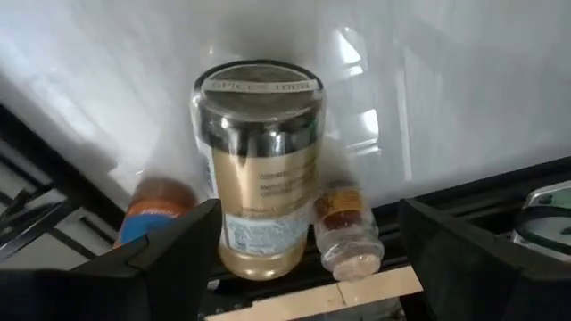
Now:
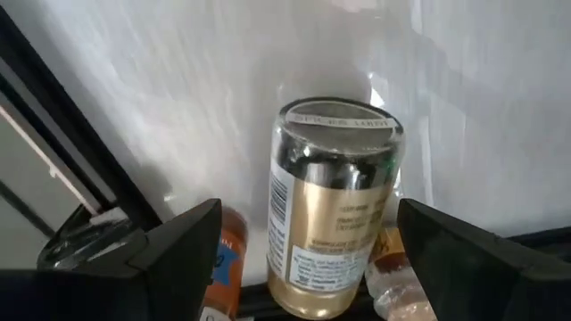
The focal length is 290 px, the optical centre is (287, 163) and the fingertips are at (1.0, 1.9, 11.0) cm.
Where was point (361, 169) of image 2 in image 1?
[283, 134]
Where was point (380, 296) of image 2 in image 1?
[327, 251]
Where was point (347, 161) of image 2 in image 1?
[267, 128]
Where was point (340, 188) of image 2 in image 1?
[263, 156]
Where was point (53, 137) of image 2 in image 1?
out of view
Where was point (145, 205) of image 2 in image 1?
[88, 184]
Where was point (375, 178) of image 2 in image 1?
[299, 141]
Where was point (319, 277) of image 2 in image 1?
[256, 242]
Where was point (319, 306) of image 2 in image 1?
[267, 267]
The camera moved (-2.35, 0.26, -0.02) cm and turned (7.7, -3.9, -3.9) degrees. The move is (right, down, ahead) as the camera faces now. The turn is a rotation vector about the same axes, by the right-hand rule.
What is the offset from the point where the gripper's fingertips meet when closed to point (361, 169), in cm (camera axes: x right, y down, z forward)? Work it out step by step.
In image 1: (283, 134)
Lens distortion: small
With the camera's turn undone = (283, 134) rotated by (-7.7, 3.9, 3.9) degrees = (303, 174)
Shift in x = 303 - 361 = -58 px
Pixels from centre = 303 - 287 = 16 px
Depth = (focal length * move right - pixels from centre * move ahead) / shift = (290 * (-2.35) - 16 * (-0.02)) / (-58) = (-681.5 - (-0.32)) / (-58) = -681.18 / (-58) = 11.7 cm
Right of the camera = (x - centre x) * depth / focal length = (361 - 287) * 11.7 / 290 = 3.0 cm
Down from the camera = (y - centre y) * depth / focal length = (169 - 163) * 11.7 / 290 = 0.2 cm
From the fingertips = (right, down, depth) - fingertips = (3.0, 0.2, 11.7) - (1.0, 1.9, 11.0) = (2.0, -1.7, 0.7) cm
Between the fingers? maybe
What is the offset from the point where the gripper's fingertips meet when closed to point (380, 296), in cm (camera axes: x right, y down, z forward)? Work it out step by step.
In image 1: (327, 251)
Lens distortion: small
With the camera's turn undone = (327, 251) rotated by (-7.7, 3.9, 3.9) degrees = (342, 300)
Shift in x = 342 - 380 = -38 px
Pixels from centre = 342 - 287 = 55 px
Depth = (focal length * move right - pixels from centre * move ahead) / shift = (290 * (-2.35) - 55 * (-0.02)) / (-38) = (-681.5 - (-1.1)) / (-38) = -680.4 / (-38) = 17.9 cm
Right of the camera = (x - centre x) * depth / focal length = (380 - 287) * 17.9 / 290 = 5.7 cm
Down from the camera = (y - centre y) * depth / focal length = (296 - 163) * 17.9 / 290 = 8.2 cm
From the fingertips = (right, down, depth) - fingertips = (5.7, 8.2, 17.9) - (1.0, 1.9, 11.0) = (4.7, 6.3, 6.9) cm
Between the fingers? no
